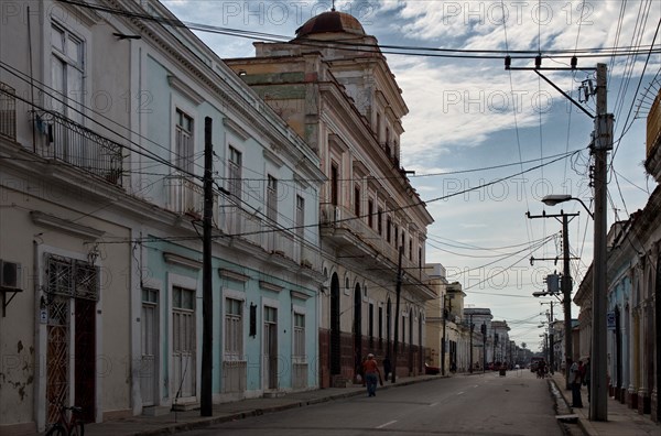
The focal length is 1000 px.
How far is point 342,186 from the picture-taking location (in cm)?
4009

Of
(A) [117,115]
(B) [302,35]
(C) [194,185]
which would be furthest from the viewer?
(B) [302,35]

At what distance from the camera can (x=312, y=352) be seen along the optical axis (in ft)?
117

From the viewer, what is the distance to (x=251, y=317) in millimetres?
28234

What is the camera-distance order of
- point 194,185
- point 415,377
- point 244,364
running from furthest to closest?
point 415,377, point 244,364, point 194,185

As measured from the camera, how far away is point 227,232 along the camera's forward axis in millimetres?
25531

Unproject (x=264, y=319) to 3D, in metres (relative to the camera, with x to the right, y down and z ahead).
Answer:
(-1.95, 3.04, 29.77)

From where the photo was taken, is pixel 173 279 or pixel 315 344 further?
pixel 315 344

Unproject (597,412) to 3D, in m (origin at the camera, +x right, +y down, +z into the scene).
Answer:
(5.27, 3.84, 19.72)

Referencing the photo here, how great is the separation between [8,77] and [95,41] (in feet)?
11.6

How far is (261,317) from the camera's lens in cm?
2928

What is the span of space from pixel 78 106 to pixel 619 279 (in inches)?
683

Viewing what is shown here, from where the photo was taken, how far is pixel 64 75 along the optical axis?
17094 millimetres

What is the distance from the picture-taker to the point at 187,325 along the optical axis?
23.2 m

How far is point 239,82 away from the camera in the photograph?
27078mm

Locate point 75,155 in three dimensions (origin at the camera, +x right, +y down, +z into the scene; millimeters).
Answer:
(-4336, -1058, 16984)

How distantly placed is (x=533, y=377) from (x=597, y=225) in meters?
58.4

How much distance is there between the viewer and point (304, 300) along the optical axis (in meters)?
34.5

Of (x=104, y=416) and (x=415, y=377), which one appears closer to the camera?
(x=104, y=416)

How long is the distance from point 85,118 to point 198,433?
19.3ft

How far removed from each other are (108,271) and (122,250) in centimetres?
83

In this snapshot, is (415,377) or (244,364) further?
(415,377)

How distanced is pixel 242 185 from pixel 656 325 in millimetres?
12056
